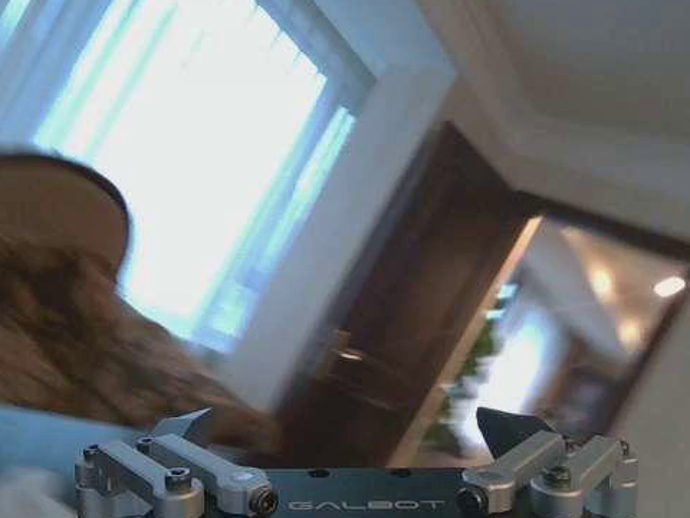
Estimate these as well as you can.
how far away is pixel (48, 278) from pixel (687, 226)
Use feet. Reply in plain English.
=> The direct distance between pixel (687, 226) and pixel (48, 278) works out to 8.0 ft.
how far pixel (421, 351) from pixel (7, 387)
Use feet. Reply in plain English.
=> The distance of pixel (421, 351) from pixel (7, 387) is about 6.0 ft.
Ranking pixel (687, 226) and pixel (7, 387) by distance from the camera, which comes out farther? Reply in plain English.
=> Between pixel (687, 226) and pixel (7, 387), the more distant from the lens is pixel (687, 226).
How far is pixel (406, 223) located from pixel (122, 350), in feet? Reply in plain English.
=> In the real scene, pixel (406, 223) and pixel (122, 350) are separated by 4.3 ft, point to point.
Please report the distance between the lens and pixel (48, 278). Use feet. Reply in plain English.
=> The camera's distance to pixel (48, 278) comes out to 5.1 ft.
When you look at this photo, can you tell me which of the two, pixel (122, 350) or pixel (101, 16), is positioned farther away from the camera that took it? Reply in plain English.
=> Ranking pixel (122, 350) and pixel (101, 16) by depth, the farther comes out as pixel (101, 16).
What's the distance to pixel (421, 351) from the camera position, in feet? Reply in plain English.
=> The depth at pixel (421, 351) is 8.7 ft.
